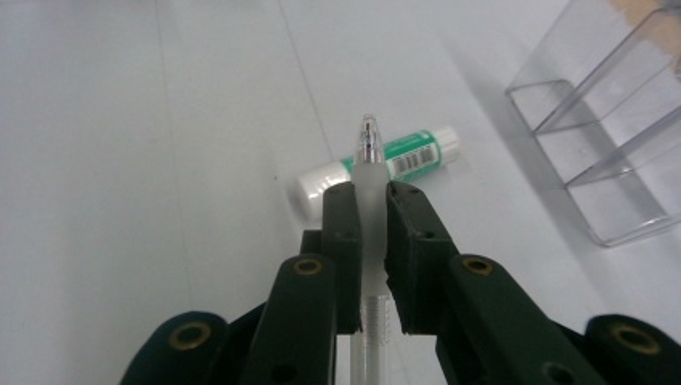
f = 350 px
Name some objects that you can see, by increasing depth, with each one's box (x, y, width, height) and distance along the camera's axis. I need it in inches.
1. clear plastic organizer: [506, 0, 175, 245]; 7.4 in
2. green white glue stick: [296, 127, 165, 93]; 7.6 in

